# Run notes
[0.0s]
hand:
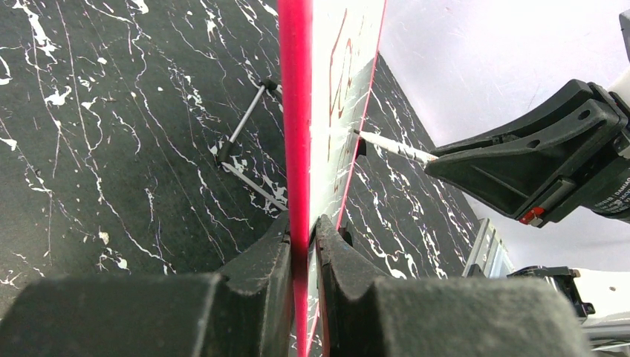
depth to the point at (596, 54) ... 551 millimeters
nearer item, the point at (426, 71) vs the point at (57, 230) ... The point at (57, 230)
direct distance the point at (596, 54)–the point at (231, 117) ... 636 millimeters
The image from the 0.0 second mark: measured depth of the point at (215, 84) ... 342 millimeters
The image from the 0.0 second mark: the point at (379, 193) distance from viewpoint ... 480 millimeters
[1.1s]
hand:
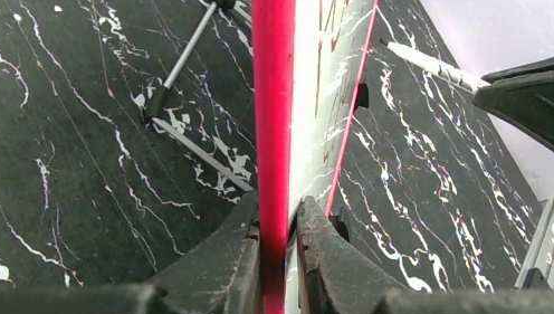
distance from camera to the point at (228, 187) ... 328 millimeters
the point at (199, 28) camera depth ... 362 millimeters
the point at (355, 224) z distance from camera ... 405 millimeters
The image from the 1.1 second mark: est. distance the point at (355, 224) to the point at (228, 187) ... 130 millimeters
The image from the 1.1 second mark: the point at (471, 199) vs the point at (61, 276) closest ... The point at (61, 276)
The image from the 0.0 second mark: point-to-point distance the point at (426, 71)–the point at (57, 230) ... 713 millimeters
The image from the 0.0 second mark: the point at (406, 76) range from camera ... 735 millimeters
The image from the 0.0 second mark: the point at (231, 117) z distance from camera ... 339 millimeters
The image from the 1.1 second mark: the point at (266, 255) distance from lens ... 114 millimeters
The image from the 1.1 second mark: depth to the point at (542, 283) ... 595 millimeters
